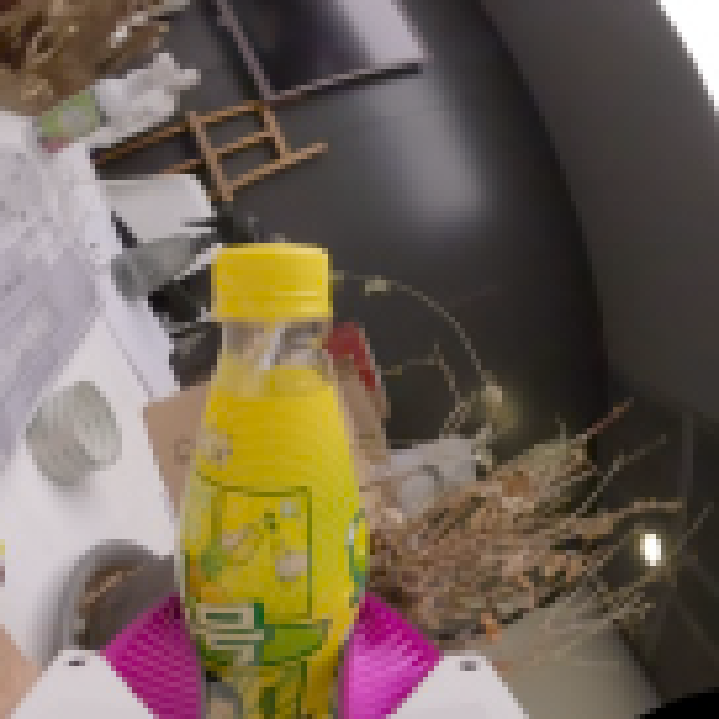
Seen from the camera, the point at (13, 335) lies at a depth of 327mm.
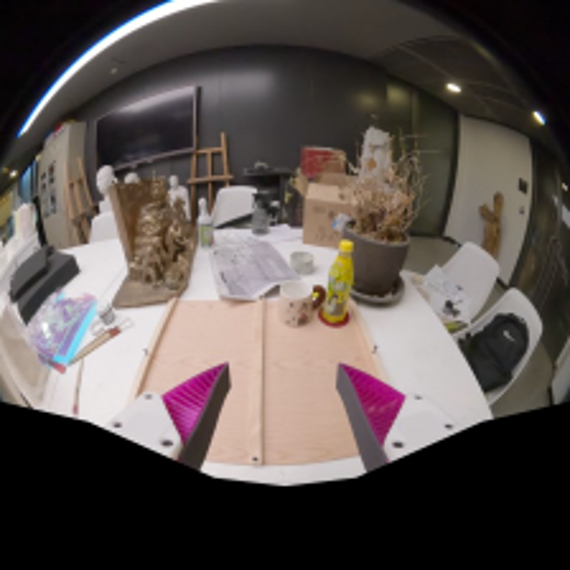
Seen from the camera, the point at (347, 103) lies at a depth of 1913mm.
